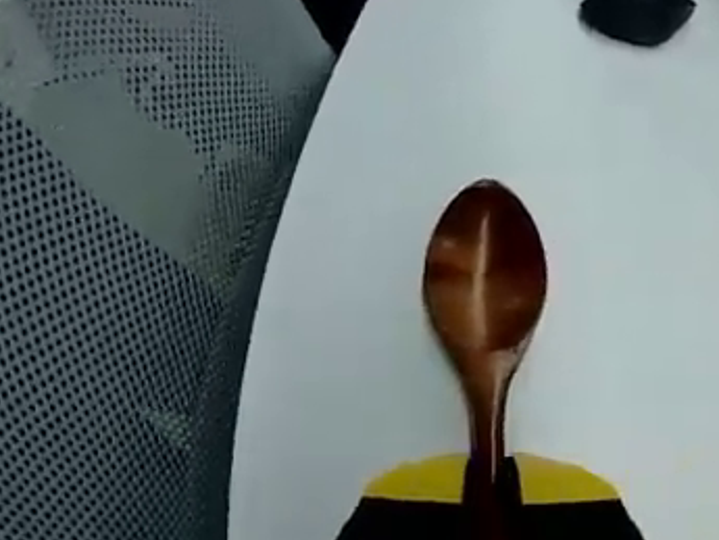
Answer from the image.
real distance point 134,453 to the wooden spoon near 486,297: 5.5 inches.
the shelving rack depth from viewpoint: Shelving rack not visible.
